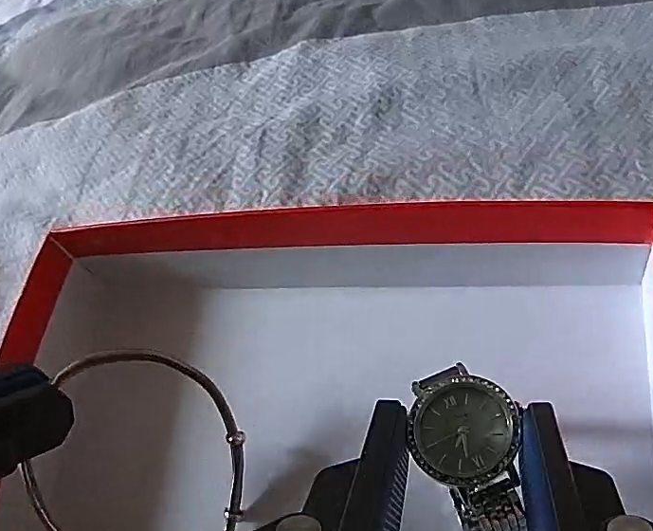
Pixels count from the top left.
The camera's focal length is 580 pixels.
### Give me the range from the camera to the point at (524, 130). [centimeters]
20.5 cm.

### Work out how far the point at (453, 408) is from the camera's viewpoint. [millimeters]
115 mm.

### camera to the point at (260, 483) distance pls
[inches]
6.5 in.

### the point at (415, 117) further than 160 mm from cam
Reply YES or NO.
YES.

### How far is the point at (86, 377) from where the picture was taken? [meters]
0.206 m.

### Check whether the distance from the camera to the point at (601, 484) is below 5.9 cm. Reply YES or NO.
NO.

